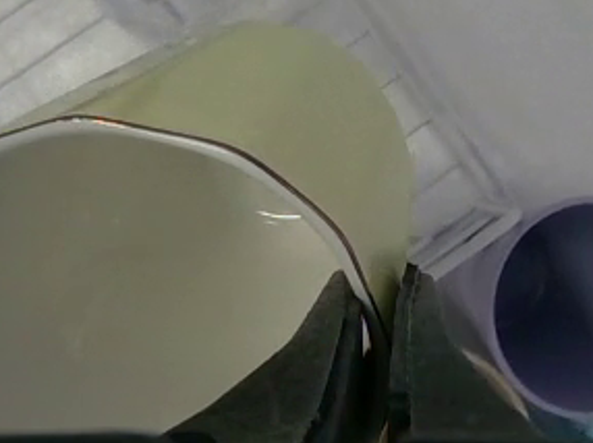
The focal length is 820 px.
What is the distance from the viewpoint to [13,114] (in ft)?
1.49

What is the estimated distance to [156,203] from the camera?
0.636 feet

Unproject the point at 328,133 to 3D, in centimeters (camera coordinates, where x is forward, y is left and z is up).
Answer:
(15.8, -0.6, 1.7)

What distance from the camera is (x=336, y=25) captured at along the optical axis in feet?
1.44

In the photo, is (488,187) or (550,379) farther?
(488,187)

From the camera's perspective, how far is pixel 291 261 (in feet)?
0.68

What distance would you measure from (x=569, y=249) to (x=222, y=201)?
0.762ft

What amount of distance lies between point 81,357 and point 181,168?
1.95 inches

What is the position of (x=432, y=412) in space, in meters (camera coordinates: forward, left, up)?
(0.083, -0.014, -0.020)

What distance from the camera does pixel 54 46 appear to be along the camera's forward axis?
1.480 feet

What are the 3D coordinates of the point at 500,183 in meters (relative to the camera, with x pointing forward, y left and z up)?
(0.436, -0.112, 0.021)

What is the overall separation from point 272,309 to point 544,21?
300 millimetres

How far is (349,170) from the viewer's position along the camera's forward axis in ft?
0.50

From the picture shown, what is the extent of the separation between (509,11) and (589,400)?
0.22 m

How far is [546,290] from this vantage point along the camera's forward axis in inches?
16.35

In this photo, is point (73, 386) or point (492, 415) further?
point (73, 386)

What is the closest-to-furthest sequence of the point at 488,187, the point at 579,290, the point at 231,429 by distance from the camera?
the point at 231,429
the point at 579,290
the point at 488,187

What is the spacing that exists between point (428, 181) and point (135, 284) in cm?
27.3

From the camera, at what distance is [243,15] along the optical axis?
1.450 ft

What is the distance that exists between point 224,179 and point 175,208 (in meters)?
0.02

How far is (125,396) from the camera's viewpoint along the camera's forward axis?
17.7 centimetres

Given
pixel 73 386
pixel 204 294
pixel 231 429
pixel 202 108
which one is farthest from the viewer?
pixel 204 294
